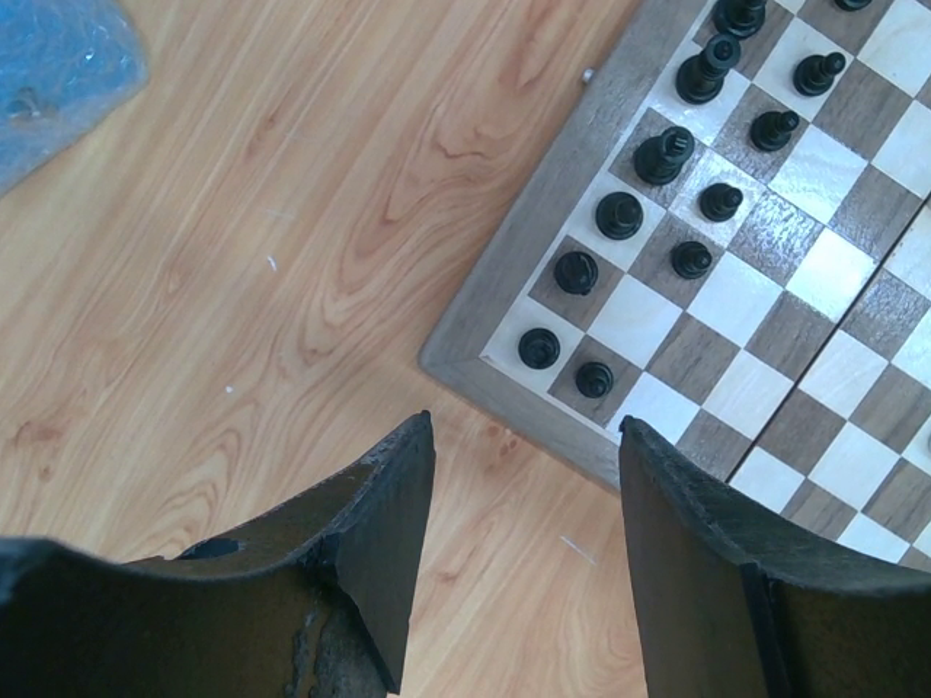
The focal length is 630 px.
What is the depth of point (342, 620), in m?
0.07
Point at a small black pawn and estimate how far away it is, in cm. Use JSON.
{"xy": [776, 124], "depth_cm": 24.0}
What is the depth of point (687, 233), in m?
0.26
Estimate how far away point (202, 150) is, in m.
0.28
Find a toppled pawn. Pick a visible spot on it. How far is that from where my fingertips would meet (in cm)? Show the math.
Where the fingertips would meet: at (526, 429), depth ≈ 14.9 cm
Toppled pawn: at (818, 71), depth ≈ 24.3 cm
Forward = object depth - fingertip depth = 24.3 - 14.9 = 9.4 cm
Right of the fingertips ≈ 11.3 cm
Down from the fingertips ≈ -12.8 cm
Total distance = √(forward² + right² + down²) = √(9.4² + 11.3² + (-12.8)²) = 19.5 cm
